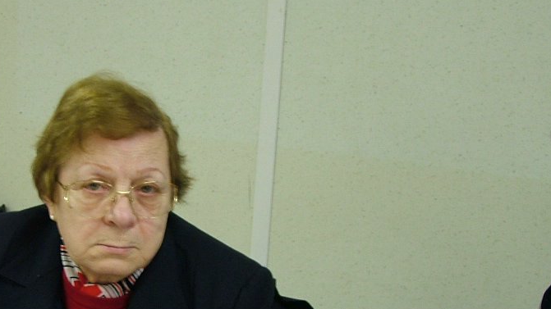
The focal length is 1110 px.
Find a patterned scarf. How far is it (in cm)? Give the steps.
Location: (96, 286)
Opposite edges: (61, 264), (129, 292)
Size in the image = sqrt((129 - 61)^2 + (292 - 264)^2) = 74 px
Real size ≈ 8.7 cm
Distance = focal length * real size / size in the image = 1110 * 8.7 / 74 = 130.5 cm
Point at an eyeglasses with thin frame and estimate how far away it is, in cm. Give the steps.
Location: (108, 195)
Opposite edges: (64, 195), (176, 200)
Size in the image = sqrt((176 - 64)^2 + (200 - 195)^2) = 112 px
Real size ≈ 12.9 cm
Distance = focal length * real size / size in the image = 1110 * 12.9 / 112 = 127.8 cm
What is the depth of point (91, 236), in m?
1.263
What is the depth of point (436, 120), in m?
1.771
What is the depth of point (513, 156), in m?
1.731
